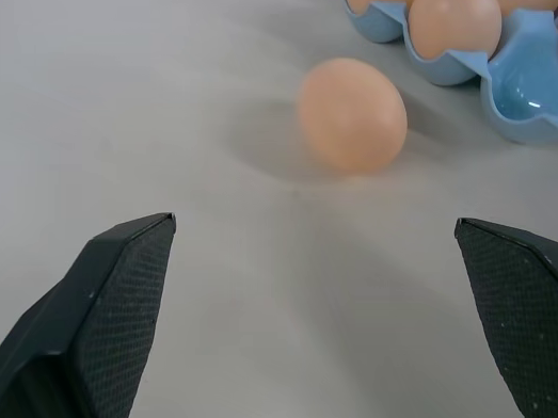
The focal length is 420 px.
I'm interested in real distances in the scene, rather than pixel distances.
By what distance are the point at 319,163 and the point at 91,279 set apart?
11.8 centimetres

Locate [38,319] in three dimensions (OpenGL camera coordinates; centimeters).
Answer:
(-3.5, -1.6, -6.1)

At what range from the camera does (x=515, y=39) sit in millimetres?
181

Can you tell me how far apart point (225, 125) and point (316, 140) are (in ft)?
0.145

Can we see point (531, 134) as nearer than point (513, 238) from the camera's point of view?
No

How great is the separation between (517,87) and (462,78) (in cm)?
2.5

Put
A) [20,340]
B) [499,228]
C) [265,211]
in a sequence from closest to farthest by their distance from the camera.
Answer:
[20,340], [499,228], [265,211]

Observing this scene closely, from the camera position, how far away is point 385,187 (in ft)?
0.545

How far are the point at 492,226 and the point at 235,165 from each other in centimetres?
10.5

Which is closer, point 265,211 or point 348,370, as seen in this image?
point 348,370

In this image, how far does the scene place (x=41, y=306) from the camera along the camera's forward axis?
6.3 centimetres

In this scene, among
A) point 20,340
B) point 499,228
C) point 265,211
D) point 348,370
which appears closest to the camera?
point 20,340

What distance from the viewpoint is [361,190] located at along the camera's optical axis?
164 millimetres

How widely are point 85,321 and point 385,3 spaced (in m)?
0.195

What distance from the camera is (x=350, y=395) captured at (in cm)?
11.6

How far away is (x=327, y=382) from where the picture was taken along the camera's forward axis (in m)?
0.118

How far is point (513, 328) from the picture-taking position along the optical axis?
78mm

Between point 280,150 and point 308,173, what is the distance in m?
0.017

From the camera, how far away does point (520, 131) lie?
6.60 inches

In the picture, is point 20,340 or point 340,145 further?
point 340,145

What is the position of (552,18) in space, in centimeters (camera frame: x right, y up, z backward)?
(12.2, 8.5, -18.2)

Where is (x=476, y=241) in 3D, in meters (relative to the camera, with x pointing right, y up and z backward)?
(0.043, -0.007, -0.092)

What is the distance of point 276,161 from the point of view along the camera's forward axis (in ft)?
0.562
